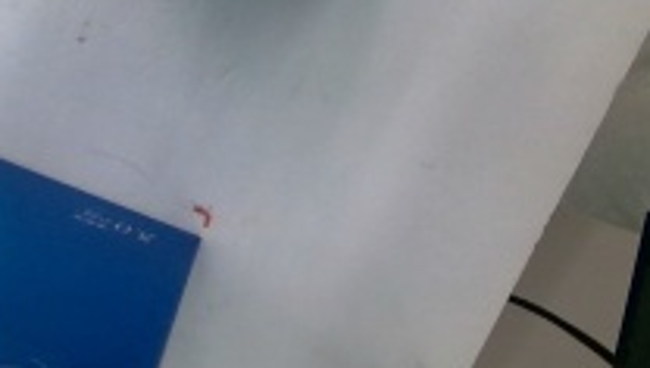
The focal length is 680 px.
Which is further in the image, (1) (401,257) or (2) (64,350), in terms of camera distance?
(1) (401,257)

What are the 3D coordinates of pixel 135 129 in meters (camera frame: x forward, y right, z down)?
(0.295, -0.084, -0.024)

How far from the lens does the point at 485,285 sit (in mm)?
324

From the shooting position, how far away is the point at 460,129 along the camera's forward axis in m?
0.307

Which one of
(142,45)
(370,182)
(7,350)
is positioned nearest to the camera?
(7,350)

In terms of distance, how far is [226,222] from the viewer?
1.010 feet

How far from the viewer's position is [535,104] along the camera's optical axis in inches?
12.11

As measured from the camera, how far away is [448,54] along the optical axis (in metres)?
0.300

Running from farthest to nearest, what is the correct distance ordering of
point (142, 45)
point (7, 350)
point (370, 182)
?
1. point (370, 182)
2. point (142, 45)
3. point (7, 350)

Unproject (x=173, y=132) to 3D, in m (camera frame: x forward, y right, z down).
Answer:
(0.297, -0.068, -0.023)

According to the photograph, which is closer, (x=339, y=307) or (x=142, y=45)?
(x=142, y=45)

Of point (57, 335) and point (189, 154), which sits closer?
point (57, 335)

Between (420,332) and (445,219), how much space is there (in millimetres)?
56

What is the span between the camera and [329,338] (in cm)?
32.5

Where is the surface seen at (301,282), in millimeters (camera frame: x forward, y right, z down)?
(317, -12, 46)

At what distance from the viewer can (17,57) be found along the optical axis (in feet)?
0.932

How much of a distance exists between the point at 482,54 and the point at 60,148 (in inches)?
7.40

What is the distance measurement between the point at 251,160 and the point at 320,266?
0.059 m

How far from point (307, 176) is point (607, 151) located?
9.15 inches

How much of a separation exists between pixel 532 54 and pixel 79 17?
19.3 centimetres

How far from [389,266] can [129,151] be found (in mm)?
130

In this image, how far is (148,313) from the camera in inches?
8.45

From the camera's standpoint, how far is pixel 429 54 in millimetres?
299
